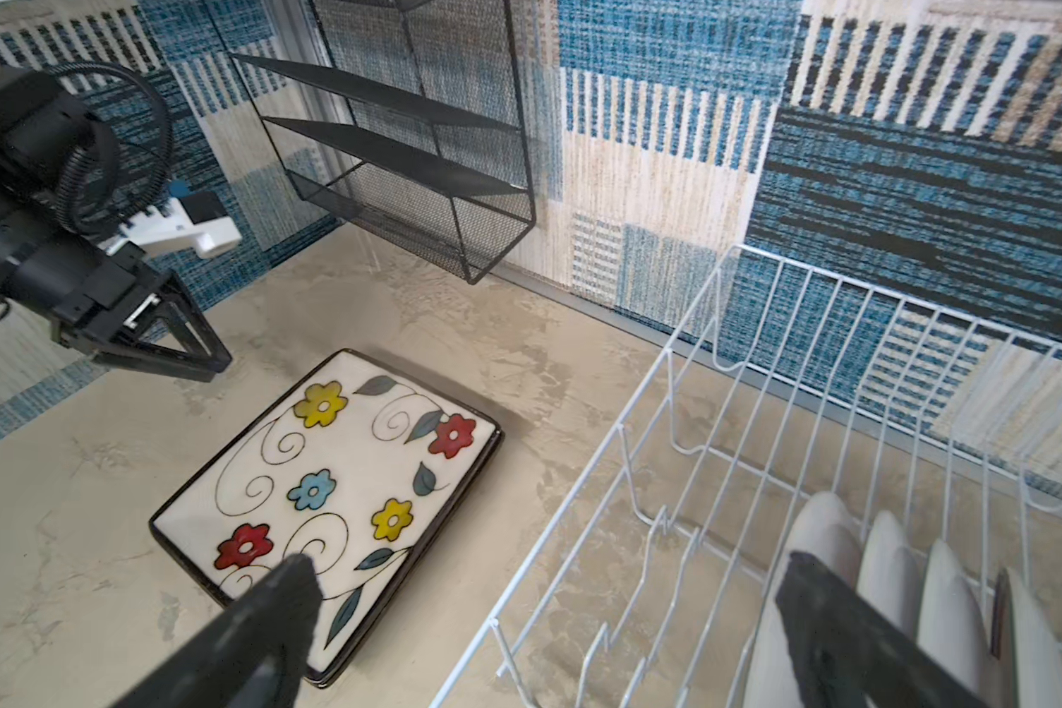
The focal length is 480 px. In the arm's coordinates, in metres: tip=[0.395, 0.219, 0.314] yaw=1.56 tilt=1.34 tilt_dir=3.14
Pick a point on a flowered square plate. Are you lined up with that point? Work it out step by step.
Flowered square plate: at (343, 478)
Going straight down, the gripper lands: below the picture
Gap right in the picture ~ -0.194 m
Gap up in the picture ~ 0.197 m
Picture right, in the arm's axes = (cos(yaw), sin(yaw)) = (cos(1.56), sin(1.56)) = (0.011, 1.000)
Picture up, in the arm's axes = (-sin(yaw), cos(yaw)) = (-1.000, 0.011)
Move = gap right * picture right + gap up * picture up = -0.194 * (0.011, 1.000) + 0.197 * (-1.000, 0.011) = (-0.199, -0.192) m
Target = tip + move = (0.395, 0.219) + (-0.199, -0.192) = (0.196, 0.027) m
Distance to move = sqrt((-0.199)**2 + (-0.192)**2) = 0.277 m
Lined up (within 0.02 m)? 0.277 >= 0.02, so no
